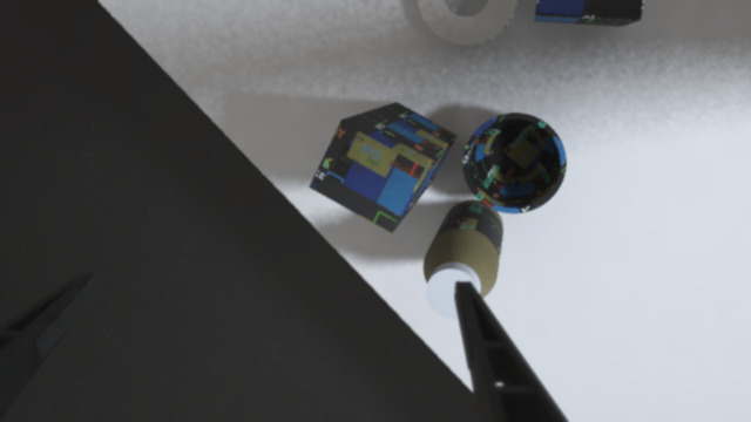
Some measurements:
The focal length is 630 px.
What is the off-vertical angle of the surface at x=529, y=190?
12°
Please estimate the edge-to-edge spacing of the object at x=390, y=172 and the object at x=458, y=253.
2.5 centimeters
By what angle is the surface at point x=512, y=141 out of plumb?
90°
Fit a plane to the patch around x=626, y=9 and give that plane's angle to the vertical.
90°
